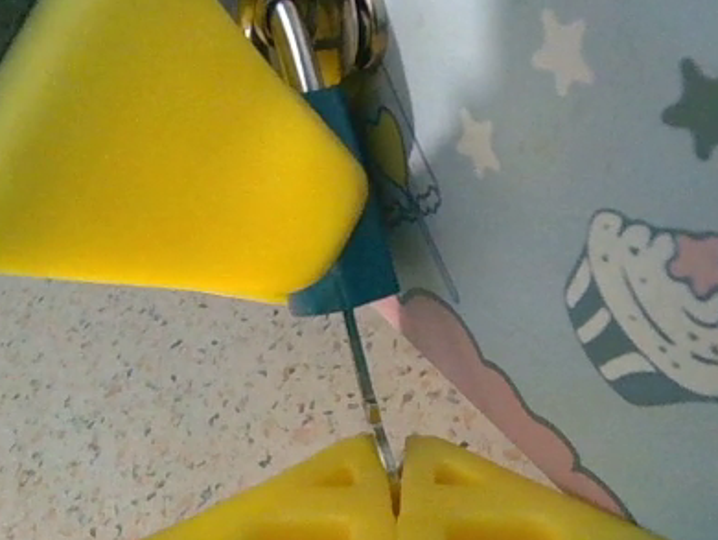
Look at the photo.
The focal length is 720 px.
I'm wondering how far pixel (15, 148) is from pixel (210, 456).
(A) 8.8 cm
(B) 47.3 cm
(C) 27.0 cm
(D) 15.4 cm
(D)
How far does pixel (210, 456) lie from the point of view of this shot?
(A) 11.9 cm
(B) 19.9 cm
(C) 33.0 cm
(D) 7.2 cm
(B)
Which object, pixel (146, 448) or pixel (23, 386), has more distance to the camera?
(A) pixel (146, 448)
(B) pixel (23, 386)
(B)
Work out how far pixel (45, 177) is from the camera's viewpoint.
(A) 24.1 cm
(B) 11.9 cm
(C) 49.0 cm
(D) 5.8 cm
(D)
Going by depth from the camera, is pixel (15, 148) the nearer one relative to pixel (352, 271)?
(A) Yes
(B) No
(A)
